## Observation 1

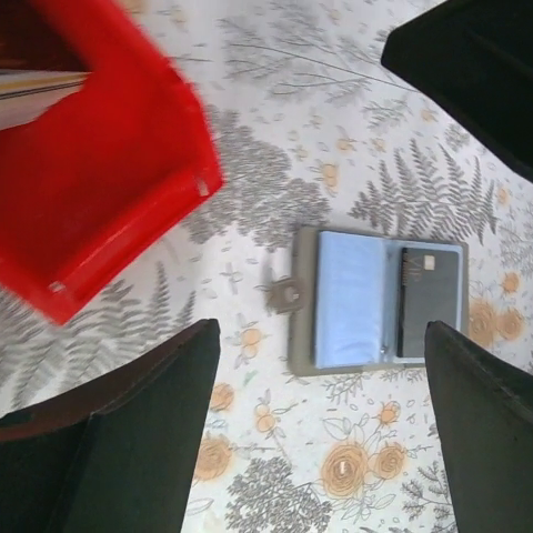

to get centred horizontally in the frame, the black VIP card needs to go left.
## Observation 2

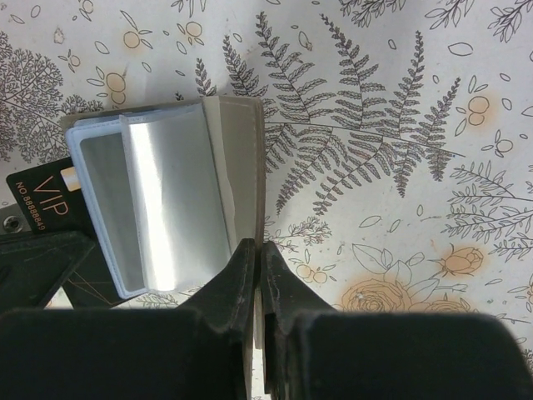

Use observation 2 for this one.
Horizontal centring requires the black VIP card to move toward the right.
